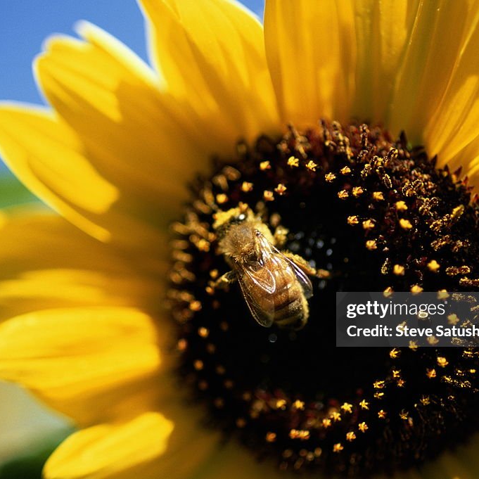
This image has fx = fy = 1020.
(1) Can you estimate how far the yellow petal at [43, 265] is from the dark flower disc at [361, 250], in cm? Reply in plain English.
Solution: Approximately 3.3 centimetres.
(2) Work out how far the dark flower disc is from the camera's viewpoint. Give it in cm. Reply in plain English.
Solution: 9.9 centimetres, roughly.
(3) Longest side of the honey bee at [264, 269] — how long, in cm? Reply in plain English.
Solution: Around 1.4 centimetres, longest side.
(4) Say the depth of the honey bee at [264, 269]. Give it in cm. Reply in plain English.
Solution: The camera is 10.0 centimetres from the honey bee at [264, 269].
